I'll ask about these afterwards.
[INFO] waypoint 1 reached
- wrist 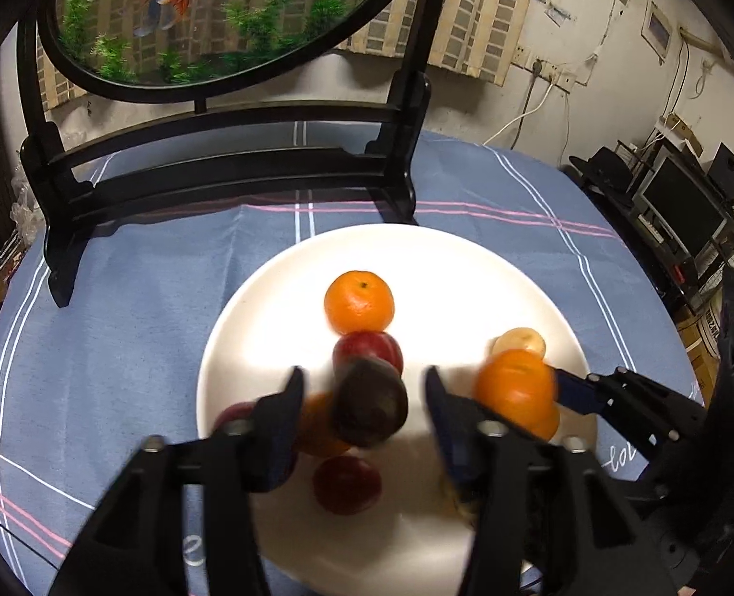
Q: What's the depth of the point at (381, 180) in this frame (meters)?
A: It's about 0.267 m away.
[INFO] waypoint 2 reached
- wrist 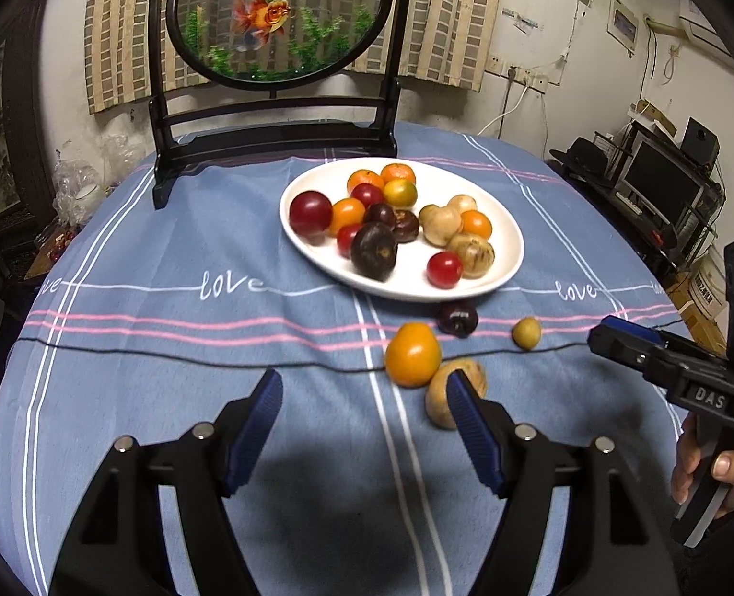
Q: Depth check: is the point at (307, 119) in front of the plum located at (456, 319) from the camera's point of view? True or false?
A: false
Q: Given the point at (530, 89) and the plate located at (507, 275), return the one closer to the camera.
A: The plate located at (507, 275) is in front.
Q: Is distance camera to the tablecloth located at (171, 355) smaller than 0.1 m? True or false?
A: false
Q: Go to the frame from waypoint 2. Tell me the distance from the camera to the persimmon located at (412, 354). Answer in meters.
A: 0.181 m, roughly.
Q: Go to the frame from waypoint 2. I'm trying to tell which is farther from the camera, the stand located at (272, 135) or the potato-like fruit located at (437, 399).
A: Looks like the stand.
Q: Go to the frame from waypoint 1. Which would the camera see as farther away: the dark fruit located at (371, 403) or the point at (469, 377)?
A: The point at (469, 377).
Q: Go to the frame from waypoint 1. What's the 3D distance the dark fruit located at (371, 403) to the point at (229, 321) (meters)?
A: 0.099 m
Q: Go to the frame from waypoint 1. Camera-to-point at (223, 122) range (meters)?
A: It's 0.179 m away.
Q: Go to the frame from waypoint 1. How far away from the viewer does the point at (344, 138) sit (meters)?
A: Approximately 0.364 m.
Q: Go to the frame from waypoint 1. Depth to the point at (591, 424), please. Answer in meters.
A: 0.145 m, roughly.
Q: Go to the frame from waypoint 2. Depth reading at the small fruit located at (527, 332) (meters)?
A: About 0.222 m.
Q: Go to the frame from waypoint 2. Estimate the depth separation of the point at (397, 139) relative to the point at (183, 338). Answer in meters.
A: My estimate is 0.304 m.
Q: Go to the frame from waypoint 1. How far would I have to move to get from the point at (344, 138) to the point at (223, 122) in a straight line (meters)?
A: My estimate is 0.218 m.
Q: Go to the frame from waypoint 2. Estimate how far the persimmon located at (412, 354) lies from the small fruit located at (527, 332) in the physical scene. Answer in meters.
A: Straight line: 0.115 m.
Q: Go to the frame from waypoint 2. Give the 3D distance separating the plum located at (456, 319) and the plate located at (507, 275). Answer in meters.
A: I'd say 0.065 m.
